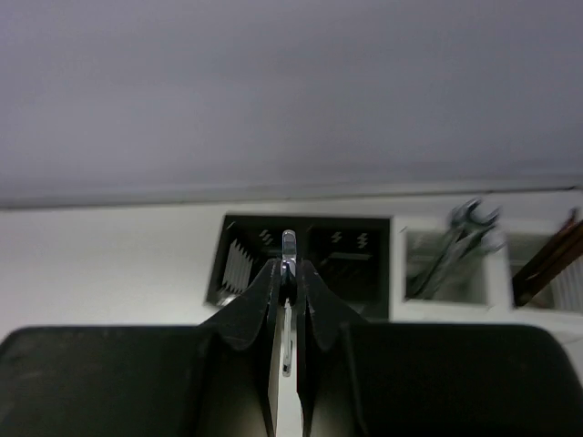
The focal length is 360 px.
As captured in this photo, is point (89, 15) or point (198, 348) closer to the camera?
point (198, 348)

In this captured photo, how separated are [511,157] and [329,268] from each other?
282 millimetres

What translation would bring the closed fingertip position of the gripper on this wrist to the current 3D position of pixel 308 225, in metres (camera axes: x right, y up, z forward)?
(0.022, 0.012, 0.240)

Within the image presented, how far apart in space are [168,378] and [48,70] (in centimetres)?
48.2

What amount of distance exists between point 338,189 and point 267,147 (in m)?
0.138

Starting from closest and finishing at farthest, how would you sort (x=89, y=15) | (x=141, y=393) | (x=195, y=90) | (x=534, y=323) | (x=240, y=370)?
(x=141, y=393), (x=240, y=370), (x=534, y=323), (x=89, y=15), (x=195, y=90)

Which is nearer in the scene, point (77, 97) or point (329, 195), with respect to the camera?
point (77, 97)

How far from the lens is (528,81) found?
0.365m

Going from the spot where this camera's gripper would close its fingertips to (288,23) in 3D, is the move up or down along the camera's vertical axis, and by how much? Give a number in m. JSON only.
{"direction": "up", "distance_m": 0.201}

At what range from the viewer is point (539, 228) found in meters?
0.335

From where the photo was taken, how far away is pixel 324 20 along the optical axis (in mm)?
326

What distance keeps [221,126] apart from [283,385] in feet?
1.095

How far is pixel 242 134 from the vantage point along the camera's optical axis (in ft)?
1.546

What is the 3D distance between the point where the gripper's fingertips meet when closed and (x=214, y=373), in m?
0.105

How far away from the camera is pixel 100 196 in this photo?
63.3 cm

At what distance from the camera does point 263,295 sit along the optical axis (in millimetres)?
101

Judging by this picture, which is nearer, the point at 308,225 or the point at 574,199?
the point at 308,225

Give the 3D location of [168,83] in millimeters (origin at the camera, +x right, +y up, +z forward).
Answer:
(-136, 152, 404)

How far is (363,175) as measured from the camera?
52.6 cm

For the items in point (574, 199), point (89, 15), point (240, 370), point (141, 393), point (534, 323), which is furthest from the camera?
point (574, 199)

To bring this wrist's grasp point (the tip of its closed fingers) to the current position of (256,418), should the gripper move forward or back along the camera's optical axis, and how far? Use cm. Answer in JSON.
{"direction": "back", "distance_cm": 7.3}

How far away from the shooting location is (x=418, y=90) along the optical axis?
38.7cm

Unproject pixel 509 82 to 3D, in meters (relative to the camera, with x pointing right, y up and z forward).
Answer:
(0.230, 0.140, 0.368)

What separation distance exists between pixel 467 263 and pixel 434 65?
0.200 m

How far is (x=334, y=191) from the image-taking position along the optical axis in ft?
1.845

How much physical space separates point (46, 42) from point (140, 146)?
16.7 centimetres

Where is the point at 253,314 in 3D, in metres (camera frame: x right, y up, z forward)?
(-0.008, -0.024, 0.088)
